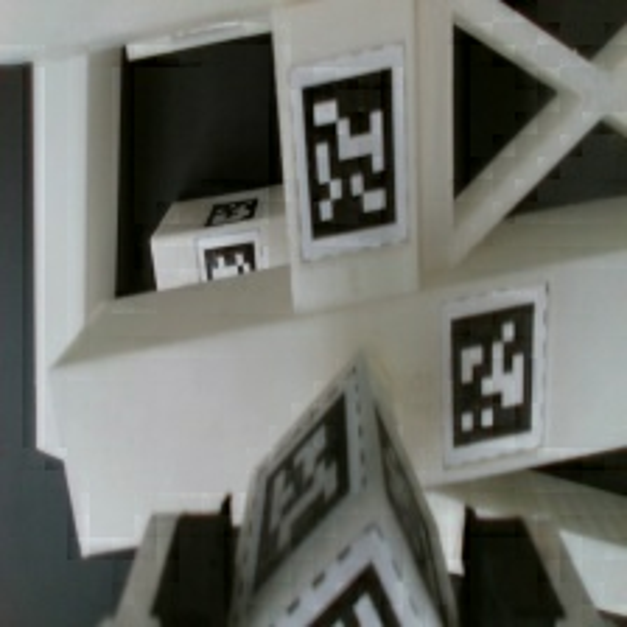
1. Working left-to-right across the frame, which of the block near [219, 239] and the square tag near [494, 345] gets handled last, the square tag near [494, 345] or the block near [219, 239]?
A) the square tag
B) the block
A
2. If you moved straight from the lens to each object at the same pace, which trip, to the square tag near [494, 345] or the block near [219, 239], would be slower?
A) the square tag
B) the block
B
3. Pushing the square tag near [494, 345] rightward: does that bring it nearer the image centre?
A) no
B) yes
A
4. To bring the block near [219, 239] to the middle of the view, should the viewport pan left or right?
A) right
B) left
B
